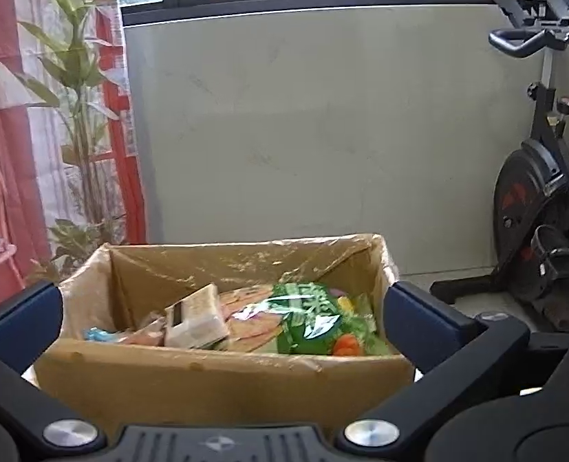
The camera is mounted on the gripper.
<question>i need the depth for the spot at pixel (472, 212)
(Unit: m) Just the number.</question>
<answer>1.890</answer>
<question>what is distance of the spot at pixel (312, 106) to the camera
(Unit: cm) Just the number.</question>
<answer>175.7</answer>
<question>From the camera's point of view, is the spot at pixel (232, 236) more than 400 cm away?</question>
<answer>No.</answer>
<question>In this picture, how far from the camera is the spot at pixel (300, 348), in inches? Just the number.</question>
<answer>16.1</answer>
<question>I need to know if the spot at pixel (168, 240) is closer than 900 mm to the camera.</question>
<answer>No.</answer>
